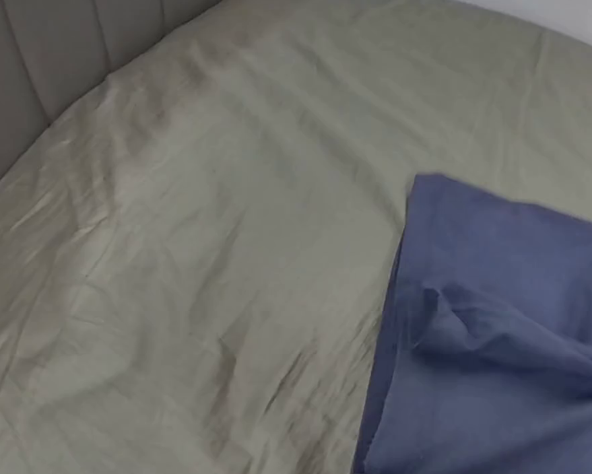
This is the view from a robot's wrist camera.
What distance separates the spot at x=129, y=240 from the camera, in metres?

0.302

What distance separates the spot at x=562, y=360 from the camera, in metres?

0.201

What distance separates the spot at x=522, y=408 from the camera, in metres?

0.190

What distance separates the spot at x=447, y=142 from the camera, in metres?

0.361

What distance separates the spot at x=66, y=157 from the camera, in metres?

0.395

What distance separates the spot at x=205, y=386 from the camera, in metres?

0.220

